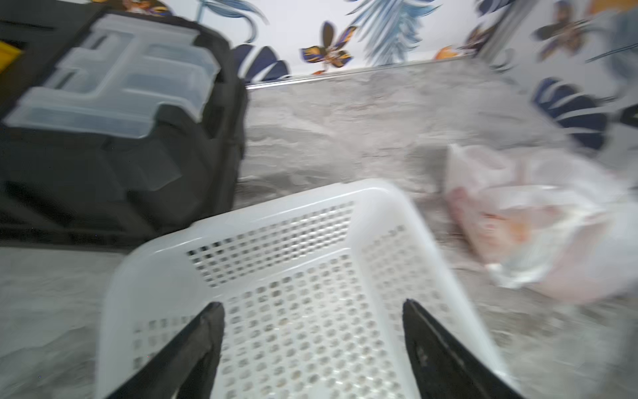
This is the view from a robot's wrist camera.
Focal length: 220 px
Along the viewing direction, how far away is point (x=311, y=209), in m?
Around 0.212 m

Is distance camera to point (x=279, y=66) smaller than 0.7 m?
Yes

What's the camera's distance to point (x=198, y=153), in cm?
Around 17.3 cm

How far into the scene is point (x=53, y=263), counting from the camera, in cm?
Around 26.1 cm

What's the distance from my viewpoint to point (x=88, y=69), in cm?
Around 17.0 cm

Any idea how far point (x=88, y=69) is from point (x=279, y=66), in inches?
Around 13.8 in

